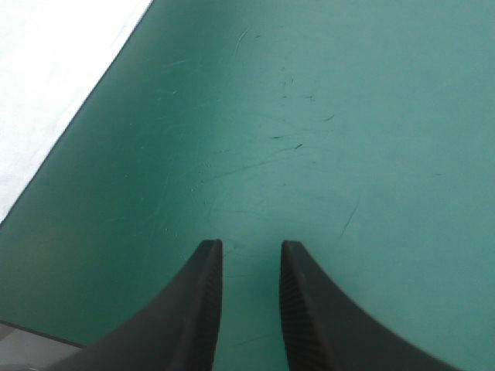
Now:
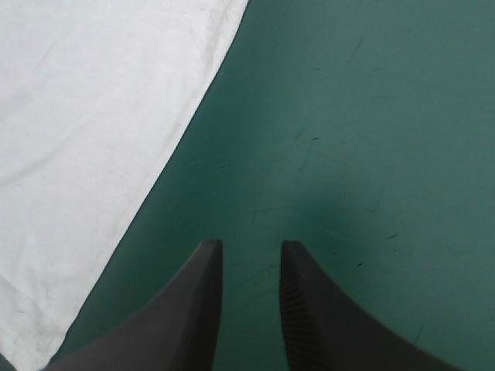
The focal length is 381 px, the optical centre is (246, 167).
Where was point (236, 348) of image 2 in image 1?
[175, 235]
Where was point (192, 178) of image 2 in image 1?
[135, 76]
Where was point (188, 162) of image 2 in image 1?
[131, 61]
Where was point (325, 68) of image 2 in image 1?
out of view
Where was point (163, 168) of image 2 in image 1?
[105, 68]
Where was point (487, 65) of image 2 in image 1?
out of view
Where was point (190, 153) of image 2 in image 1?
[134, 53]
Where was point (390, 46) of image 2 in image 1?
out of view
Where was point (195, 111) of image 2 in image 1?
[140, 15]
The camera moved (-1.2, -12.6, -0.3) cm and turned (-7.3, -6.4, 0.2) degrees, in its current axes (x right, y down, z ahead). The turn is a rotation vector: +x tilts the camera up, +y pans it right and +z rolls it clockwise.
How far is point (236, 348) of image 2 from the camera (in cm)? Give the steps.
Same point in image 1: (175, 235)
Lens distortion: small
Without the rotation = (175, 235) rotated by (7.3, 6.4, -0.2) degrees = (219, 185)
Parallax in y = 185 - 348 = -163 px
Pixels from centre = 185 - 167 = 18 px
Depth = (focal length * move down - pixels from centre * move ahead) / parallax = (381 * (-12.6) - 18 * (-0.3)) / (-163) = (-4800.6 - (-5.4)) / (-163) = -4795.2 / (-163) = 29.4 cm
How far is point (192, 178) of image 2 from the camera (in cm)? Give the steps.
Same point in image 1: (135, 76)
Lens distortion: small
Without the rotation = (135, 76) rotated by (7.3, 6.4, -0.2) degrees = (176, 26)
Parallax in y = 26 - 178 = -152 px
Pixels from centre = 26 - 167 = -141 px
Depth = (focal length * move down - pixels from centre * move ahead) / parallax = (381 * (-12.6) - (-141) * (-0.3)) / (-152) = (-4800.6 - 42.3) / (-152) = -4842.9 / (-152) = 31.9 cm
